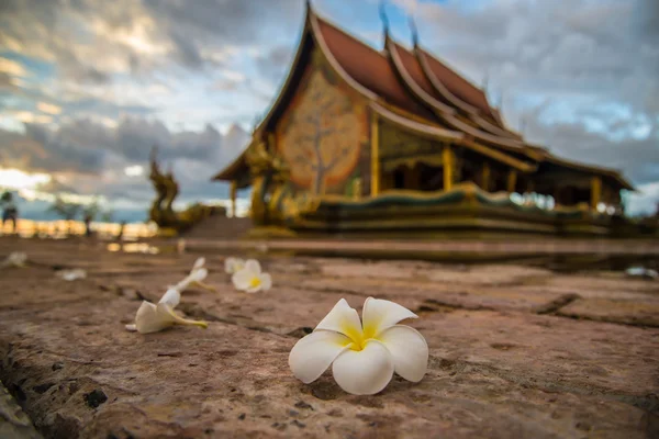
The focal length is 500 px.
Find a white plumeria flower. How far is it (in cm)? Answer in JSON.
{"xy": [361, 348], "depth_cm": 26.6}
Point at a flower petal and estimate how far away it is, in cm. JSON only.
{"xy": [315, 353], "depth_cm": 26.1}
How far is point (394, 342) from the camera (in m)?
0.263
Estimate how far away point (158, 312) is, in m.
0.303
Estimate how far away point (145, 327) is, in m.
0.305
